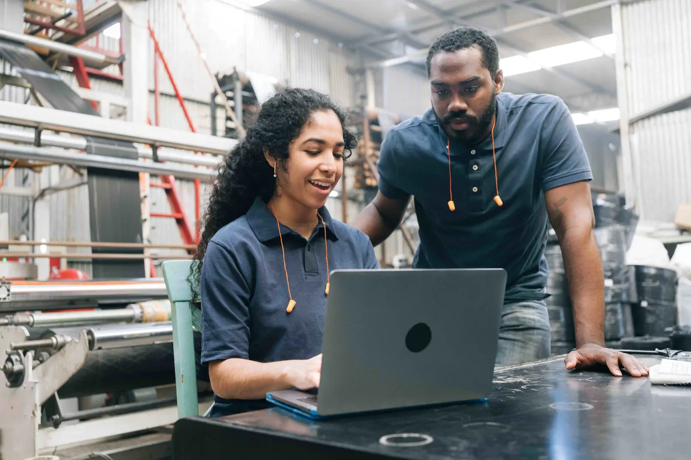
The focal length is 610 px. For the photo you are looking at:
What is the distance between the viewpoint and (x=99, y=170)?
11.0 ft

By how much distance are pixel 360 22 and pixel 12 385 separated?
7.67 metres

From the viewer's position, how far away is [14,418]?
220 cm

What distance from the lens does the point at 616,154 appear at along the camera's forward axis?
513 inches

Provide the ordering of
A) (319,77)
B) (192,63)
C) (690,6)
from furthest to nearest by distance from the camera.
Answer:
(319,77) → (192,63) → (690,6)

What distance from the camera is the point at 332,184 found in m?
1.44

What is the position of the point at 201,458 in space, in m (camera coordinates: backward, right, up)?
(-0.79, -0.19, -0.30)

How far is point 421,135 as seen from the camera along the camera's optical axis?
6.33ft

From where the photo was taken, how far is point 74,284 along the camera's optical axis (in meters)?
2.96

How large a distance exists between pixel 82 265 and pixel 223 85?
7.97 ft

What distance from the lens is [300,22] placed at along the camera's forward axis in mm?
8930

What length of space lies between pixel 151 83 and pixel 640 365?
688 centimetres

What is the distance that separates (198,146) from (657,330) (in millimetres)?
3314

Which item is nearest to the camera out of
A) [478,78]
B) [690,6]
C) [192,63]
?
[478,78]

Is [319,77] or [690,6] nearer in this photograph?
[690,6]

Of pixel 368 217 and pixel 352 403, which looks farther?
pixel 368 217

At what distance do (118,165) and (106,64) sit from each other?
86.8 inches

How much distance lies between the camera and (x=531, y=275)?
1893mm

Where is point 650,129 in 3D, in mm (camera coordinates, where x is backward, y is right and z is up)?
(-5887, 2939, 972)

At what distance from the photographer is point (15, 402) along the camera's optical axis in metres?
2.19

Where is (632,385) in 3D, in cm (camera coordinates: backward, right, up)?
(-109, 51, -28)

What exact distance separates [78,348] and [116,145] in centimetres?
138

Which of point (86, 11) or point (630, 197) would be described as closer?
point (86, 11)
